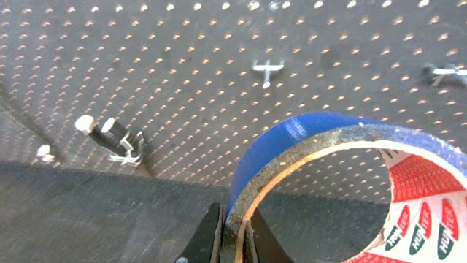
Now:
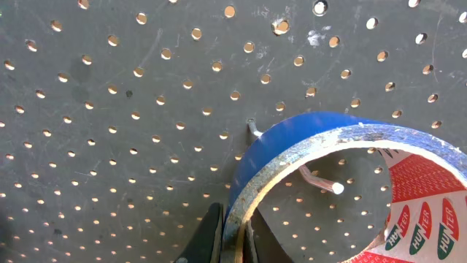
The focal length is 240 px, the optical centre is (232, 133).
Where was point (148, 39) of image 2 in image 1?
[193, 29]
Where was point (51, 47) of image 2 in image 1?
[153, 44]
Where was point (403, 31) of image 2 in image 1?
out of view
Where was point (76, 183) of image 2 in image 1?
[177, 115]
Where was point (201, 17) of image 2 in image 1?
[215, 10]
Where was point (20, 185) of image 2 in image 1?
[152, 120]
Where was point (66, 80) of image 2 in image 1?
[162, 59]
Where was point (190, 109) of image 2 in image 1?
[223, 61]
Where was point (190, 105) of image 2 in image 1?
[222, 58]
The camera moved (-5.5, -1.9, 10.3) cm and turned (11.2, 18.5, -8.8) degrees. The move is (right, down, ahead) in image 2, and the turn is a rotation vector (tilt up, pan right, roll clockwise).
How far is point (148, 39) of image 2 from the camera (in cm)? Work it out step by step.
In image 1: (193, 29)
Lens distortion: small
With the camera's turn undone = (193, 29) rotated by (-11.2, -18.5, 8.8) degrees = (126, 63)
Shift in y = 63 - 39 = 24 px
Pixels from centre = 63 - 133 = -70 px
Depth = (focal length * move down - pixels from centre * move ahead) / shift = (240 * (-1.9) - (-70) * 10.3) / 24 = (-456 - (-721)) / 24 = 265 / 24 = 11.0 cm
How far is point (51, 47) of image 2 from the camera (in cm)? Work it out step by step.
In image 1: (153, 44)
Lens distortion: small
With the camera's turn undone = (153, 44) rotated by (-11.2, -18.5, 8.8) degrees = (76, 66)
Shift in x = 76 - 51 = 25 px
Pixels from centre = 76 - 232 = -156 px
Depth = (focal length * move right - pixels from centre * move ahead) / shift = (240 * (-5.5) - (-156) * 10.3) / 25 = (-1320 - (-1606.8)) / 25 = 286.8 / 25 = 11.5 cm
